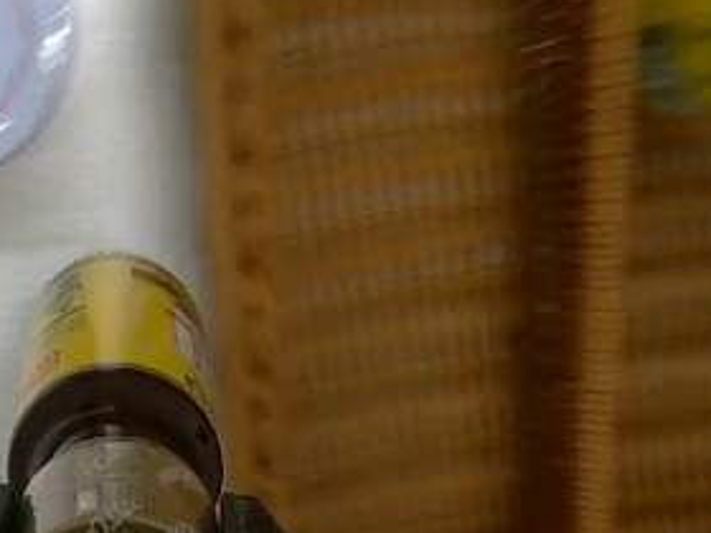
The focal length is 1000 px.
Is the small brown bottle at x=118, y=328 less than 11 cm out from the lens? No
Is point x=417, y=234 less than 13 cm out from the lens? No
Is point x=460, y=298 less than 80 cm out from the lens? Yes
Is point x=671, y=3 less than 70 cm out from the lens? Yes
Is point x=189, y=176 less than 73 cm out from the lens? Yes
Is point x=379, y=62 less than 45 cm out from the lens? Yes
